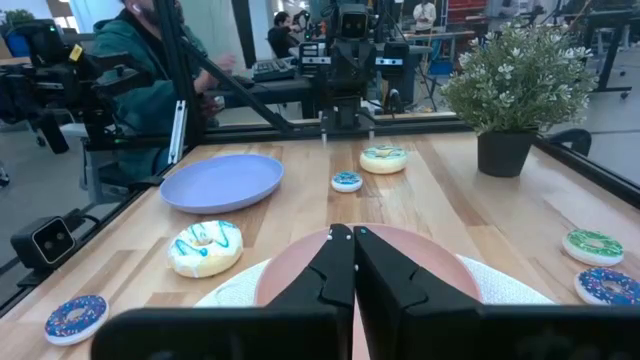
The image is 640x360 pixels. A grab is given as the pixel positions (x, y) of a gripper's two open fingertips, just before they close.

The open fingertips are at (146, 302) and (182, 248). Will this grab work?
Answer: No

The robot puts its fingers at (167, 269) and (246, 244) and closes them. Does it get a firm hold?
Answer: Yes

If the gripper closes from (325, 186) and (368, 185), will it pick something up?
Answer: Yes

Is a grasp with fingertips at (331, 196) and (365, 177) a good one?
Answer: Yes

